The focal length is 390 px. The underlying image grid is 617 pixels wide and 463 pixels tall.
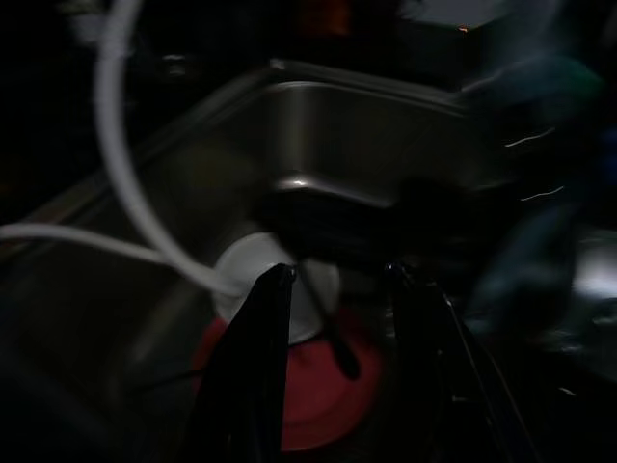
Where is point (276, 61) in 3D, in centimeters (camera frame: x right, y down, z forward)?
(-4.7, -23.8, 54.9)

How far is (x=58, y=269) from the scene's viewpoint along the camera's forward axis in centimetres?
32.6

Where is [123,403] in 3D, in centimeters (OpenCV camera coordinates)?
(-18.3, 17.1, 38.5)

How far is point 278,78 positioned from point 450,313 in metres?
0.515

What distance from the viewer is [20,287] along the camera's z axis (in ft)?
0.979

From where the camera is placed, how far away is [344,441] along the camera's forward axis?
371 mm

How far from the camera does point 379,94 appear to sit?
0.482 metres

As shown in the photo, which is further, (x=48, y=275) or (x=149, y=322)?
(x=149, y=322)

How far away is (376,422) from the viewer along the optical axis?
381mm

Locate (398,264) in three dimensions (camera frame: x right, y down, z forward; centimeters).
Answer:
(2.2, 0.9, 9.8)

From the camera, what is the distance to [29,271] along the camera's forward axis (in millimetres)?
305

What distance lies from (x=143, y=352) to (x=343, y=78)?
1.325 ft

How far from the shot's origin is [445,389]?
65mm

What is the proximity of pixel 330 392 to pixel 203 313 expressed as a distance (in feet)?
0.567

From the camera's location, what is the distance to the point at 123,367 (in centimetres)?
40.3

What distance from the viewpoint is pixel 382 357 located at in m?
0.437

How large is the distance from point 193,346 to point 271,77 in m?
0.363

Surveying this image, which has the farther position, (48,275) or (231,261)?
(231,261)

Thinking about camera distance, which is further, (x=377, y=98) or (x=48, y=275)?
(x=377, y=98)

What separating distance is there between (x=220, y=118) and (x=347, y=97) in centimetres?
16.6

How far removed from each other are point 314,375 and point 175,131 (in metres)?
0.310
